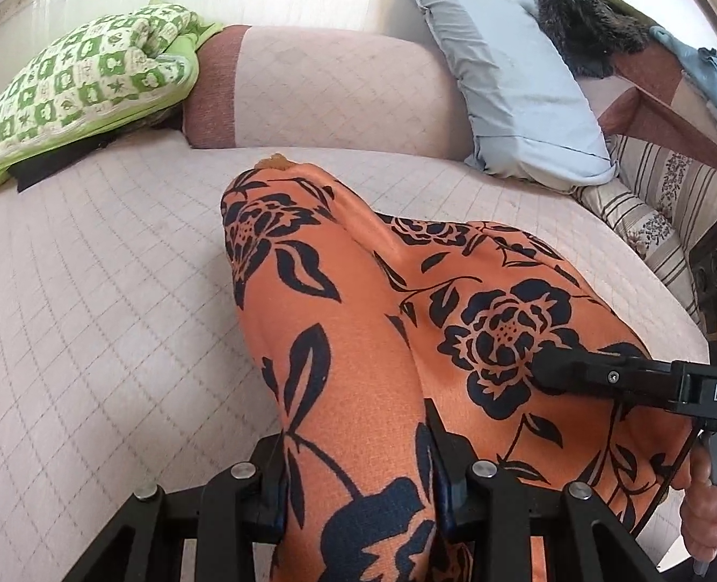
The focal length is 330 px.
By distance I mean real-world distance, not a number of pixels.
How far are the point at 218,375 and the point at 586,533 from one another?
0.21 m

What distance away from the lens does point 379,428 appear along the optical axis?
8.1 cm

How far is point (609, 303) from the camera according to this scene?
1.141ft

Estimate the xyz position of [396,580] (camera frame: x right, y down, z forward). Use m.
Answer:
(0.009, 0.068, 0.055)

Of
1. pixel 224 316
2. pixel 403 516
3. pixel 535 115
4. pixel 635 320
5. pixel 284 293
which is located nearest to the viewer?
pixel 403 516

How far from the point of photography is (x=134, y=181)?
0.36 m

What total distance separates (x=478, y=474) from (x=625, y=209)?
71.5 cm

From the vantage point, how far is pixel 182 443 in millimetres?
160

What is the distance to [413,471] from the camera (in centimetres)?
7.4

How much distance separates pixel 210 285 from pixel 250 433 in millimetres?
136

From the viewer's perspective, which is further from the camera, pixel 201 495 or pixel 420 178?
pixel 420 178

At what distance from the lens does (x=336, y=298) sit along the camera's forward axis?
0.365ft

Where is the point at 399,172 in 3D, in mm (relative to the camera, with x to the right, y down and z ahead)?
(62, -180, 473)

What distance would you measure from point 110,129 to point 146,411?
1.534 feet

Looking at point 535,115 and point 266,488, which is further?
point 535,115

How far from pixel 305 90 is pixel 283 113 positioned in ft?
0.17

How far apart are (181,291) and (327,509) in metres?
0.23

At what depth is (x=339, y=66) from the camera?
0.47 meters

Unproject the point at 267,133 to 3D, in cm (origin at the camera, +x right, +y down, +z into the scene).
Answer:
(-15.3, -27.0, 49.9)

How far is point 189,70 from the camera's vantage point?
35.8 cm

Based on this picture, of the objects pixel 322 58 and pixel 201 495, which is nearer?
pixel 201 495

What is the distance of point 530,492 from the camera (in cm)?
7.0

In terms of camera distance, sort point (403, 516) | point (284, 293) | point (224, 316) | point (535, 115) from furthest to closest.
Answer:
point (535, 115)
point (224, 316)
point (284, 293)
point (403, 516)
